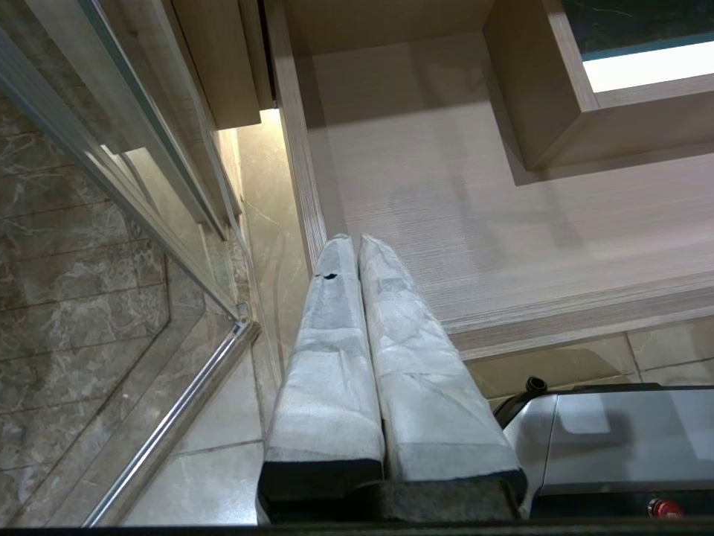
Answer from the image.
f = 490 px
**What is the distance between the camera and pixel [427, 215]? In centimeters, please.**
That's 44.9 centimeters.

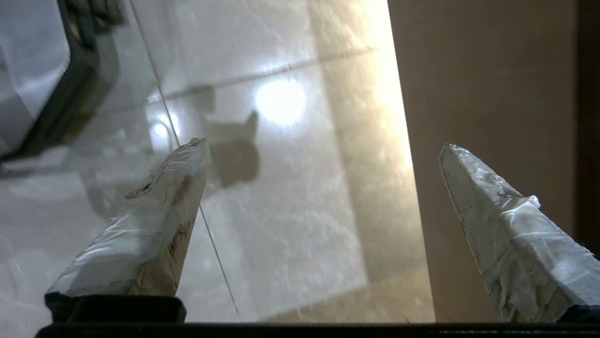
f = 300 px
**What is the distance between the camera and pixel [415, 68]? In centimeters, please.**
That's 43.0 centimeters.

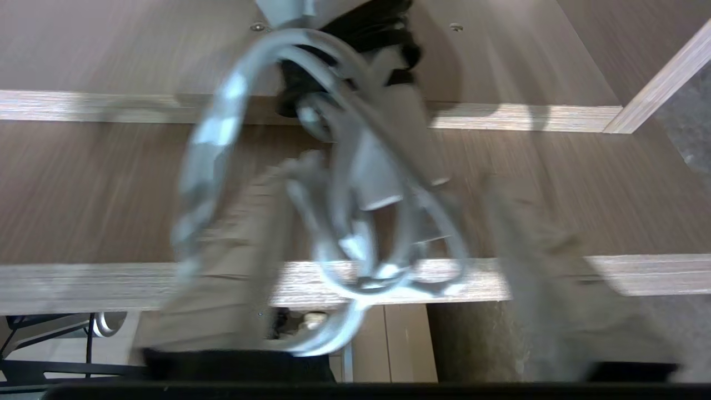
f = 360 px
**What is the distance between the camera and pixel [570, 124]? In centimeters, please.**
That's 18.0 centimeters.

